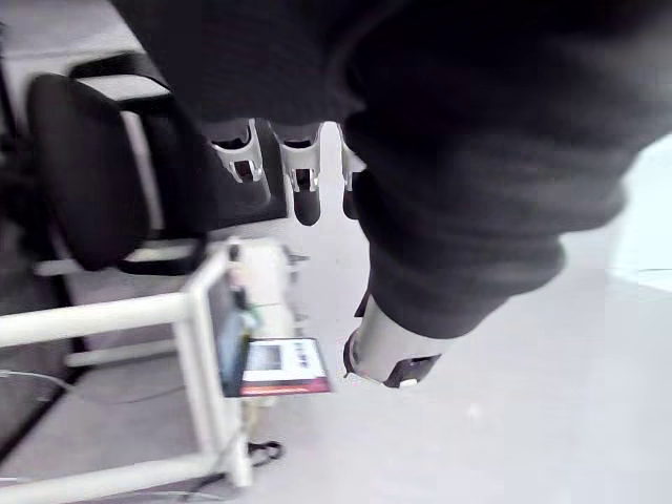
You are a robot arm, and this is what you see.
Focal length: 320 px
1. Is point <248, 358> more distant from the camera than 180 centimetres?
no
2. Which is nearest the camera out of point <303, 215> and point <639, 271>?
point <303, 215>
3. How far away does point <462, 322> sit from the point where this was shot in centimetres? Round it.
15 centimetres
4. distance camera point <18, 69>
Report lengths in centimetres. Round it.
94 centimetres
